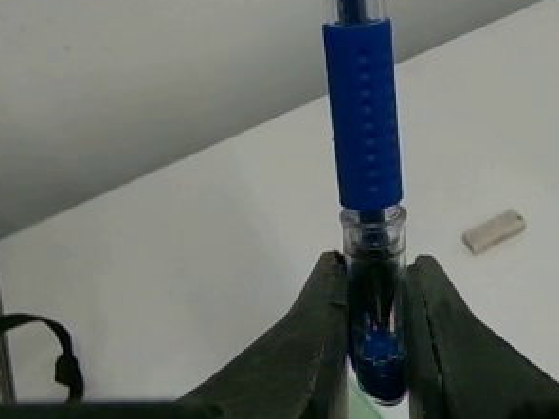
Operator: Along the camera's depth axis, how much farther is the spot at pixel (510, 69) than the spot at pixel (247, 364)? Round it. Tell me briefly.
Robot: Close to 70 cm.
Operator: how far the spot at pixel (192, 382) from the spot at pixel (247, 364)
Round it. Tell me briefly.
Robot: roughly 54 cm
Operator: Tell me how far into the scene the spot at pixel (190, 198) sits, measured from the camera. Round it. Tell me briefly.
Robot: 77 cm from the camera.
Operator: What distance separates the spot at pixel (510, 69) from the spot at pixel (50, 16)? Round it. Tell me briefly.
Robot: Approximately 48 cm.
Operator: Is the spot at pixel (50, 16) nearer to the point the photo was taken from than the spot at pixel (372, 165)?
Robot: No
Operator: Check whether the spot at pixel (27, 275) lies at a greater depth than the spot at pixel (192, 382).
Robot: Yes
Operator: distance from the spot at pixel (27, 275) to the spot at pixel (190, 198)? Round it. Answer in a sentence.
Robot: My estimate is 17 cm.
